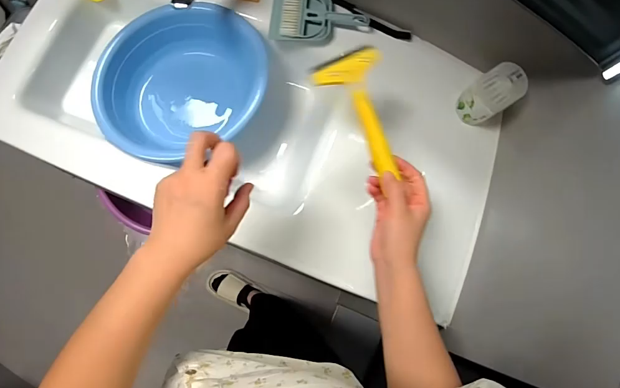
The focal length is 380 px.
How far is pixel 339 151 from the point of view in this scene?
689 millimetres

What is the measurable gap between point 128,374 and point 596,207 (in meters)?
0.69

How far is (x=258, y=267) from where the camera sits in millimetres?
1297

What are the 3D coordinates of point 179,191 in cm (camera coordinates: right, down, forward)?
(-11.9, -0.3, 33.8)

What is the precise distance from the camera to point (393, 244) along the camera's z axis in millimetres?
434

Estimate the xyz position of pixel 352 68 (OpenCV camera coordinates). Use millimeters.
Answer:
(58, -165, 485)

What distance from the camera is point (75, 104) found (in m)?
0.72

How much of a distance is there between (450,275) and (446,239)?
64mm

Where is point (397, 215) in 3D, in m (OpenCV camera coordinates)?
(0.102, 0.024, 0.437)

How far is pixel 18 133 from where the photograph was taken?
1.809ft

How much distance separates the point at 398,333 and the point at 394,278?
0.06 meters

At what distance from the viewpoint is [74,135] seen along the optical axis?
0.59 meters

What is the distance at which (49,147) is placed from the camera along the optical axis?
560mm

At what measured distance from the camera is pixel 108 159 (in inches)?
23.28

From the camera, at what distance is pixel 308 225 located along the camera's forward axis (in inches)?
25.89
